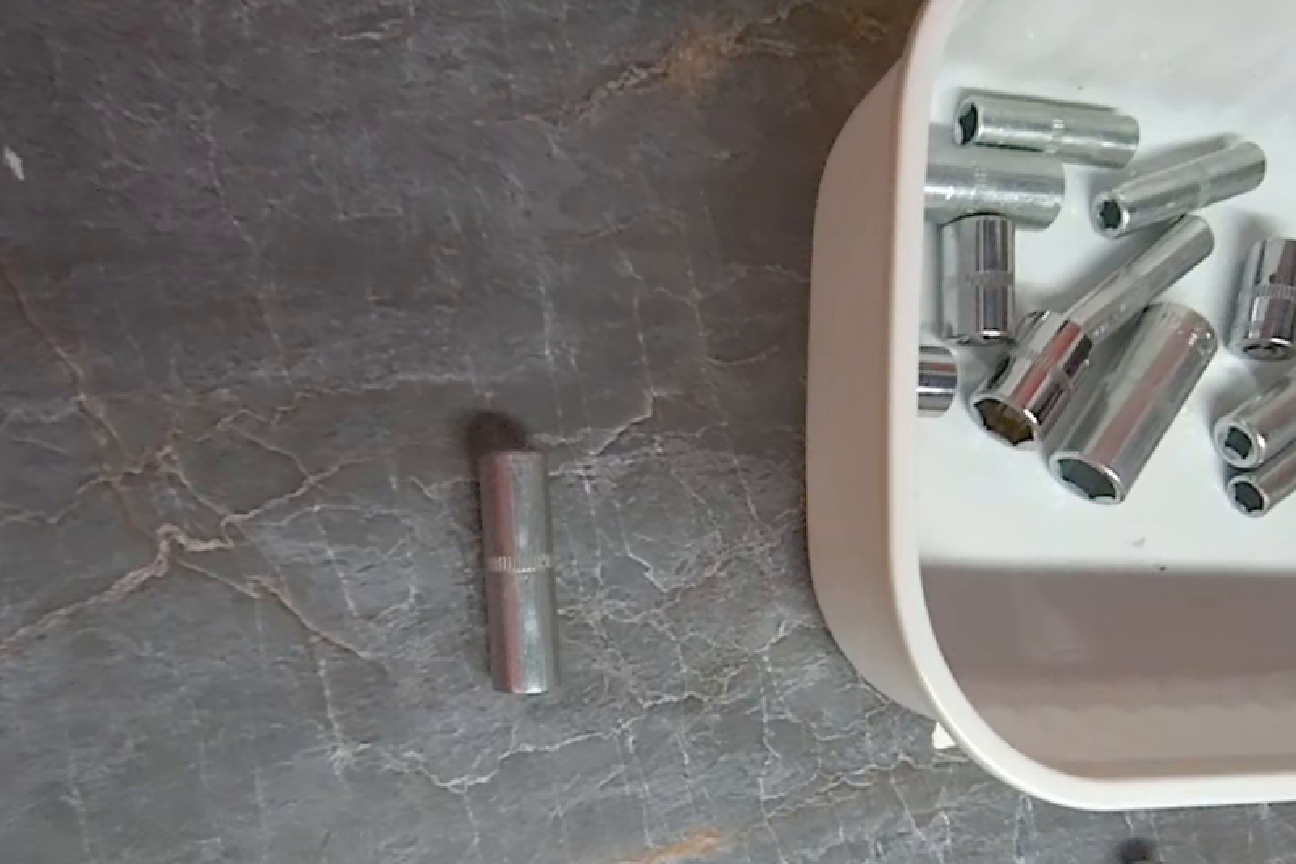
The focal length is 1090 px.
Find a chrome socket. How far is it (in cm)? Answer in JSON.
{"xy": [1115, 419], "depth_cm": 26.4}
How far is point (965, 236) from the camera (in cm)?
25.5
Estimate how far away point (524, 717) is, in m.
0.242
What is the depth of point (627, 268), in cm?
24.5
